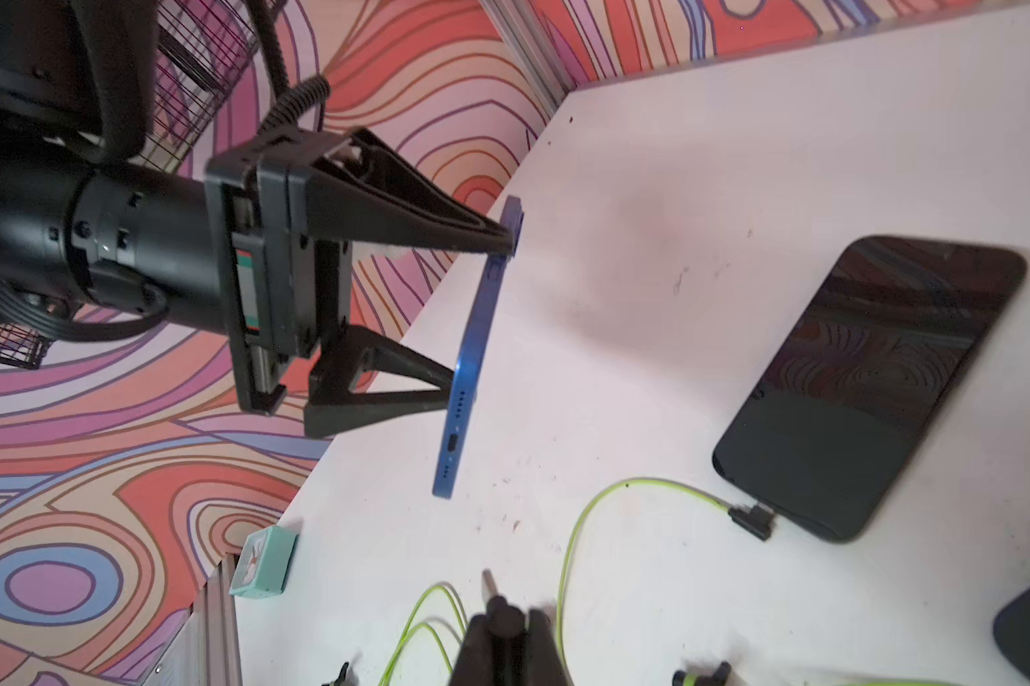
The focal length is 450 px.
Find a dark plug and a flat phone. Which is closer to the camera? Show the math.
Dark plug: pixel (504, 617), depth ≈ 8.8 cm
Flat phone: pixel (879, 377), depth ≈ 21.6 cm
Compare the depths: 8.8 < 21.6
Answer: dark plug
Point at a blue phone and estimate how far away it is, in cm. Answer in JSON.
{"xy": [472, 349], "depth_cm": 15.8}
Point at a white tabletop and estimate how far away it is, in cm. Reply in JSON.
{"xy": [725, 155], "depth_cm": 35.4}
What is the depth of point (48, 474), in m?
0.45
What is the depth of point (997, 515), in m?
0.17
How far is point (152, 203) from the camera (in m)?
0.17
